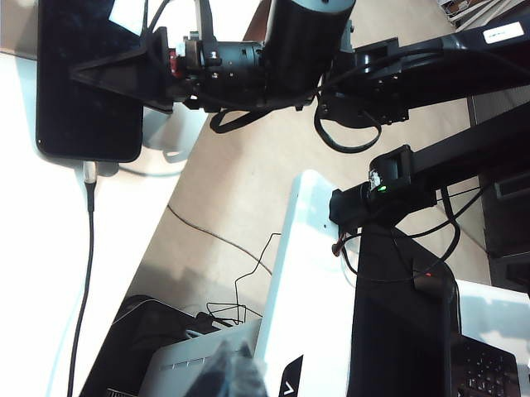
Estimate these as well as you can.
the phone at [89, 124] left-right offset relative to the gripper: 5.8 in to the left.
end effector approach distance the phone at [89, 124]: 9.7 in.
